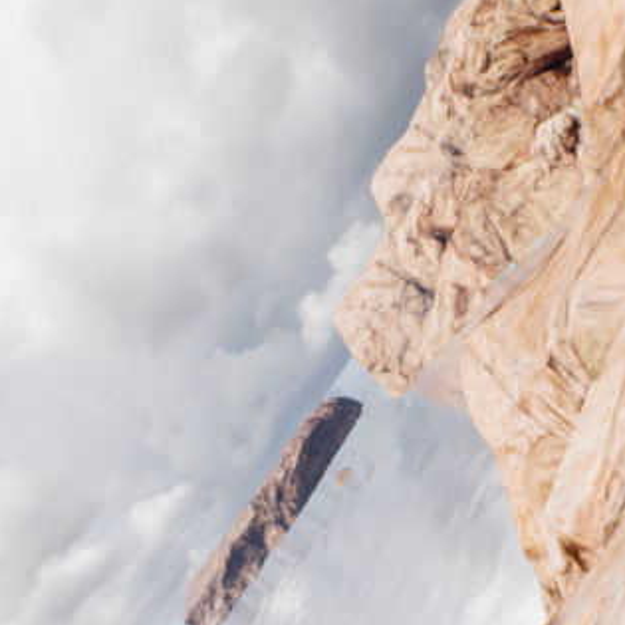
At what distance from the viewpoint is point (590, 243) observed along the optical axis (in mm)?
20990

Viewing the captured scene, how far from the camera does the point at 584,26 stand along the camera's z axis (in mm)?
23409

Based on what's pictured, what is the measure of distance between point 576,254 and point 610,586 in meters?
17.4

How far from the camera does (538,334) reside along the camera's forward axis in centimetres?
2470

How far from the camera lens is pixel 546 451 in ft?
98.0

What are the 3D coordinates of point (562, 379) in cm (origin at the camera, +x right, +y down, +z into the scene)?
(975, 265, 2321)

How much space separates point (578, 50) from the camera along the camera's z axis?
2347 centimetres

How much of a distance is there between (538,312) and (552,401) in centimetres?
384

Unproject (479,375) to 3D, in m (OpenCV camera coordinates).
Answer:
(9.58, 3.72, 34.62)

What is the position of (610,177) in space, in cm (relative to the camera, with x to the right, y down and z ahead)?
(993, -431, 2069)

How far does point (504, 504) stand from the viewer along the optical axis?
209 feet

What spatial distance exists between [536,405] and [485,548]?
38161 millimetres

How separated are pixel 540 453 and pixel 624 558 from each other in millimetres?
23349

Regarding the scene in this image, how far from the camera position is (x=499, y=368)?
32323 mm

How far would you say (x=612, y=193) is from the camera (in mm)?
20466

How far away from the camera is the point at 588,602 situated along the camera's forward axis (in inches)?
341
